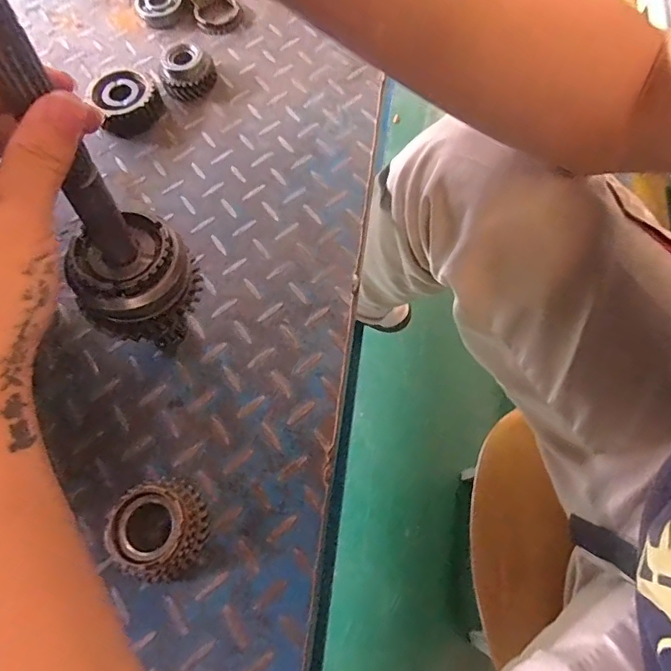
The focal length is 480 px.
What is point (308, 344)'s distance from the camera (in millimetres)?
378

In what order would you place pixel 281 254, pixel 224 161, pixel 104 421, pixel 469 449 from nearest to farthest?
pixel 104 421 → pixel 281 254 → pixel 224 161 → pixel 469 449

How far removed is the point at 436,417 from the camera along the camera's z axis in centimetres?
105.5

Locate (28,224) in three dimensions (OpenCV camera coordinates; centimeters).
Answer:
(-11.5, -4.1, 17.9)

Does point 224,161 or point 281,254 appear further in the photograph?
point 224,161

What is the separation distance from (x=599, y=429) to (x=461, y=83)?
0.333 meters

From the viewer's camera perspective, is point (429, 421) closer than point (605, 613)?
No

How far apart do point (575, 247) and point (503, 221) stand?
0.055m

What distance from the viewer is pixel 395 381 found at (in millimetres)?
1071

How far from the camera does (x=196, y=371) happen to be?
373mm

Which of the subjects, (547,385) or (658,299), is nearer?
(658,299)

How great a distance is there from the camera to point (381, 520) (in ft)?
3.147

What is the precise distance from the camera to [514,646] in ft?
1.627

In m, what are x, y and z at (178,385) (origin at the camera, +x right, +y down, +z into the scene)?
(-0.122, 0.038, 0.370)

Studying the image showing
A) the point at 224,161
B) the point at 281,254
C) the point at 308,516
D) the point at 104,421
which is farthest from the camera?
the point at 224,161

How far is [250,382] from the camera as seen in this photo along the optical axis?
1.208ft

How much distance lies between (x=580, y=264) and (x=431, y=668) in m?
0.822

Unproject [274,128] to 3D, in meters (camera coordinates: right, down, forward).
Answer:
(-0.061, -0.206, 0.475)

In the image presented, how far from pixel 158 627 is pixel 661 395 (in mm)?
424

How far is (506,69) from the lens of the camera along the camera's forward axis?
0.827 feet

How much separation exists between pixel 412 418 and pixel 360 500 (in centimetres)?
20.9

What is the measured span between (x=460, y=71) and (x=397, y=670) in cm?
93.6

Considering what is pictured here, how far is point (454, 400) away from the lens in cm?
108.6
